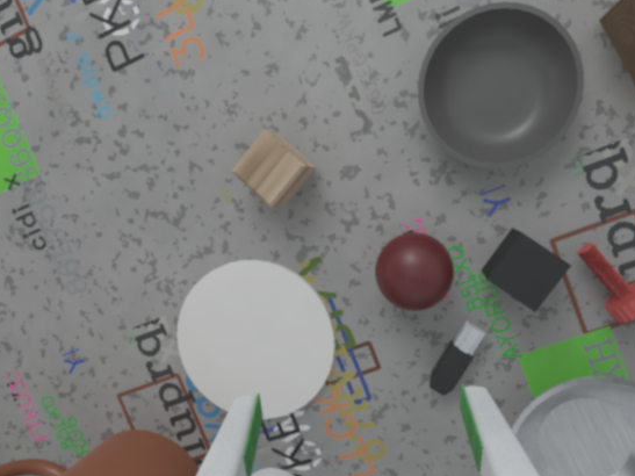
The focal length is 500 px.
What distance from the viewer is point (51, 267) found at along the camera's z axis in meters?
0.342

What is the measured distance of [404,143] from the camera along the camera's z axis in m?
0.284

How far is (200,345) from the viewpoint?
12.60 inches

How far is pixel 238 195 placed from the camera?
12.15 inches

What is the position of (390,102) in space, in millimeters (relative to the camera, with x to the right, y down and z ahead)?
(42, -77, 283)

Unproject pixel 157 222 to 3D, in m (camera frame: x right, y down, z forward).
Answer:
(-0.100, -0.010, 0.322)

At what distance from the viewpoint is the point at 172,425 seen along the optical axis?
1.099 ft

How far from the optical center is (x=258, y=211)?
1.007 feet

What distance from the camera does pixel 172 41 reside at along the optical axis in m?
0.308

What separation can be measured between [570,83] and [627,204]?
74mm

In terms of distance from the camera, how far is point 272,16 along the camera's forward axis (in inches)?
11.55
